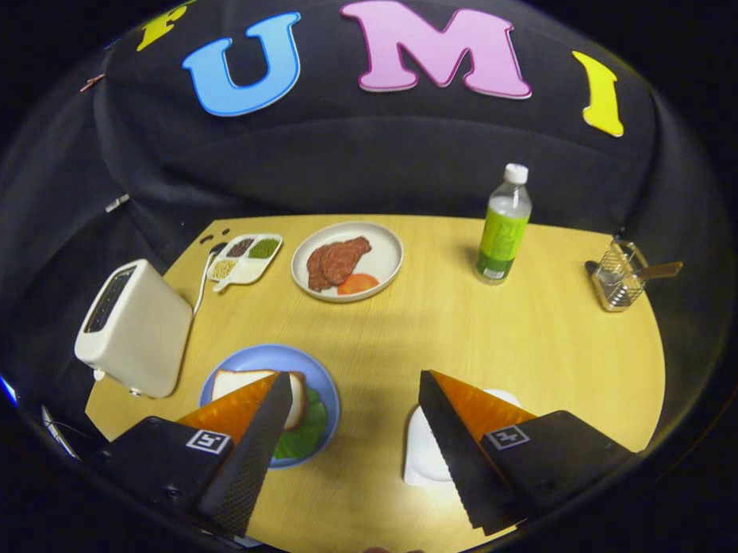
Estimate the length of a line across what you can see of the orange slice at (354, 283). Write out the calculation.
True span ~ 6.5 cm
Opposite edges: (338, 286), (377, 281)
Span in the image = sqrt((377 - 338)**2 + (286 - 281)**2) = 39 px
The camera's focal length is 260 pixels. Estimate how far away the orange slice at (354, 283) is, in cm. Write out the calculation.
Depth = focal length * true span / span in the image = 260 * 6.5 / 39 = 43.3 cm
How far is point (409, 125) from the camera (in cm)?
44.3
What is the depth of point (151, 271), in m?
0.333
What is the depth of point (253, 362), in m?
0.327
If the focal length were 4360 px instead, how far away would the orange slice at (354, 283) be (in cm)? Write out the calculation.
Depth = focal length * true span / span in the image = 4360 * 6.5 / 39 = 726.7 cm
